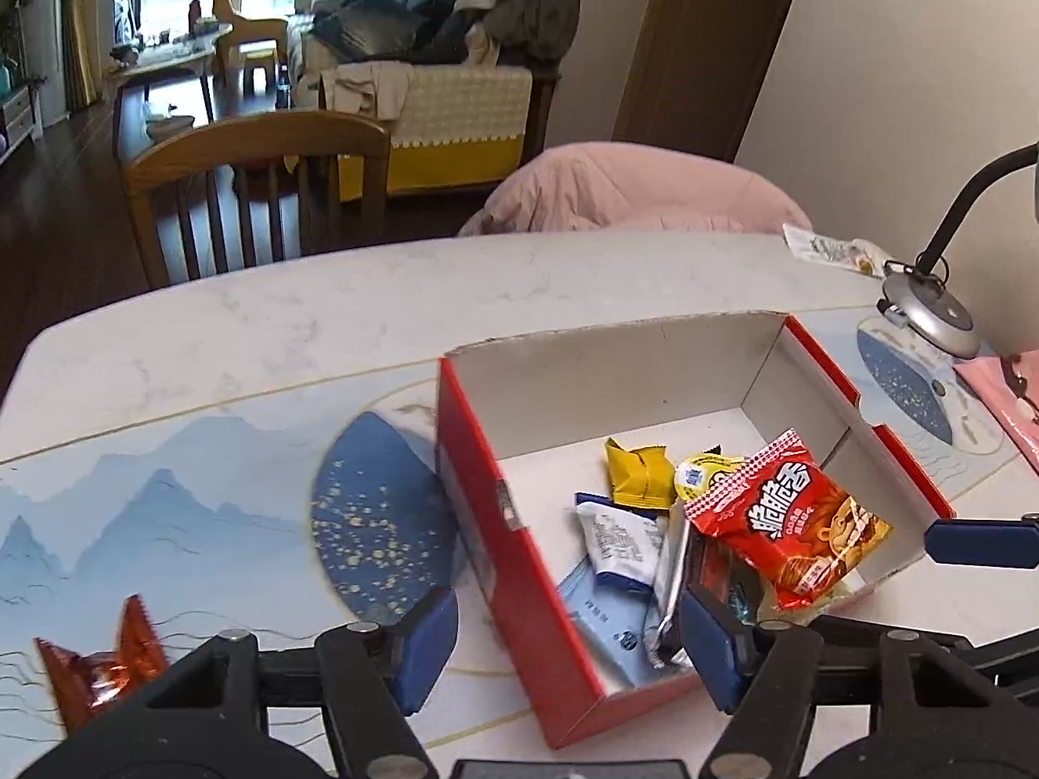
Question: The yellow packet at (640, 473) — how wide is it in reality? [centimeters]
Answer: approx. 4.7 centimeters

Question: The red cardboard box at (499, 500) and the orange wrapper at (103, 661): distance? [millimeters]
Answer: approx. 231 millimeters

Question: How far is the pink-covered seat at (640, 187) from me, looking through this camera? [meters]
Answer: approx. 0.799 meters

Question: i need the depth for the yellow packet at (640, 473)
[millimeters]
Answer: approx. 398 millimeters

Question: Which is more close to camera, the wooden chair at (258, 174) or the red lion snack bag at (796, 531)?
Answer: the red lion snack bag

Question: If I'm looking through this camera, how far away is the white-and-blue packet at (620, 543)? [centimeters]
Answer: approx. 35.1 centimeters

